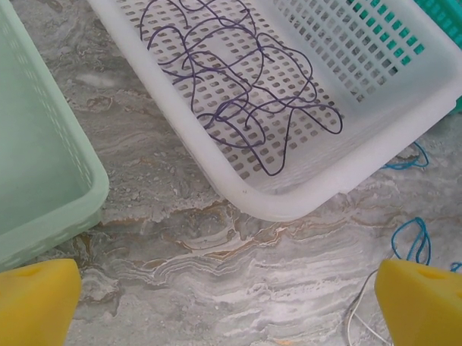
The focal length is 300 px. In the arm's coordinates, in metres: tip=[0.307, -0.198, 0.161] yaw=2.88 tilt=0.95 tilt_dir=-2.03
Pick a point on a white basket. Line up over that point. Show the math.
White basket: at (401, 145)
Spot straight below the gripper: (176, 299)
Error right in the image ≈ 0.130 m
Error up in the image ≈ 0.090 m
Image right, in the arm's axes = (cos(yaw), sin(yaw)) = (cos(2.88), sin(2.88)) = (-0.966, 0.259)
Image up, in the arm's axes = (-sin(yaw), cos(yaw)) = (-0.259, -0.966)
Move = error right × image right + error up × image up = 0.130 × (-0.966, 0.259) + 0.090 × (-0.259, -0.966) = (-0.149, -0.053) m
Goal = tip + move = (0.307, -0.198) + (-0.149, -0.053) = (0.158, -0.251) m
Distance to move = √((-0.149)² + (-0.053)²) = 0.158 m
Lined up to begin with (within 0.02 m)? 0.158 ≥ 0.02, so no
